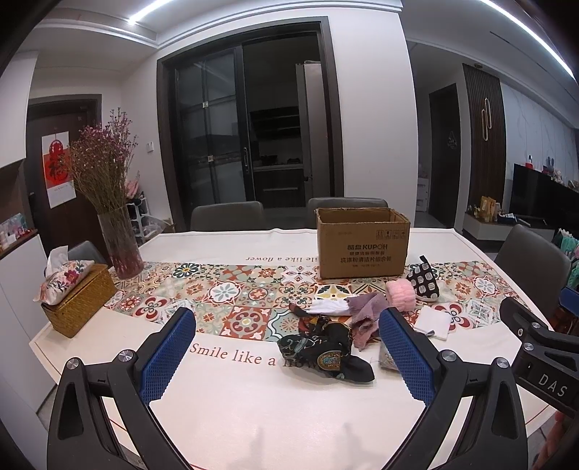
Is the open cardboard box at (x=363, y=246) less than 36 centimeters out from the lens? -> No.
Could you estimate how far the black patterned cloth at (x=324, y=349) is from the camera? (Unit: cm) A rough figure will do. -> 31 centimeters.
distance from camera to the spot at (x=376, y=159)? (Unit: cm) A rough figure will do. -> 146 centimeters.
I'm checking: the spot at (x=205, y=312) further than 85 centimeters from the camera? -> No.
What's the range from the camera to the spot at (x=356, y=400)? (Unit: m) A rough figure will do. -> 0.26 meters.
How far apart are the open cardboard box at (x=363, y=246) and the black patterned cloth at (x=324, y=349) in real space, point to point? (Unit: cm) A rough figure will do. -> 30 centimeters.
